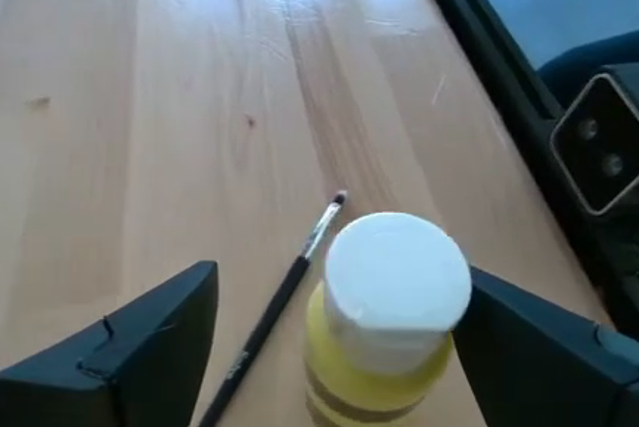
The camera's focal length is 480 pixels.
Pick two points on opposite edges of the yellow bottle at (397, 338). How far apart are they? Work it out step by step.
Actual size: about 2.9 cm
Endpoints: (309, 309), (448, 355)
Apparent size = sqrt((448 - 309)^2 + (355 - 309)^2) = 146 px
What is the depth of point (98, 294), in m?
0.199
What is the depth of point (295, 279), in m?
0.194
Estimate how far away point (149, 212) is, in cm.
22.1
